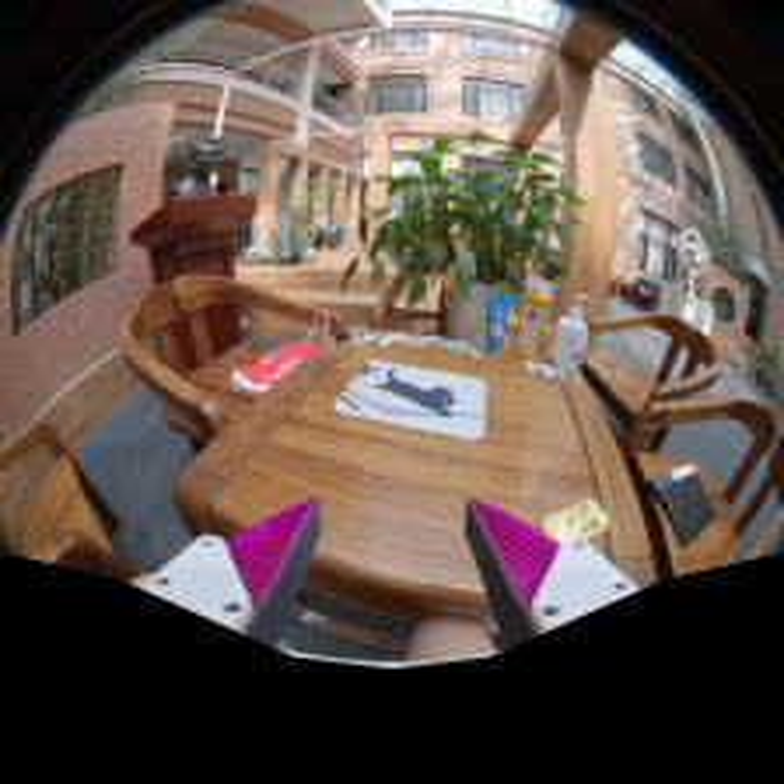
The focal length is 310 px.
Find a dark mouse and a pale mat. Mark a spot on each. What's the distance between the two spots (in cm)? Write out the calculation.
Dark mouse: at (435, 393), depth ≈ 58.2 cm
Pale mat: at (411, 404), depth ≈ 54.4 cm
Offset across the image ≈ 5.3 cm
Depth offset = 58.2 - 54.4 = 3.8 cm
Straight-line distance = √(offset across the image² + depth offset²) = √(5.3² + 3.8²) = 6.5 cm
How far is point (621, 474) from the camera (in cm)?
38.8
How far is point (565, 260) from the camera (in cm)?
150.6
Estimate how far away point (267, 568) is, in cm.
8.8
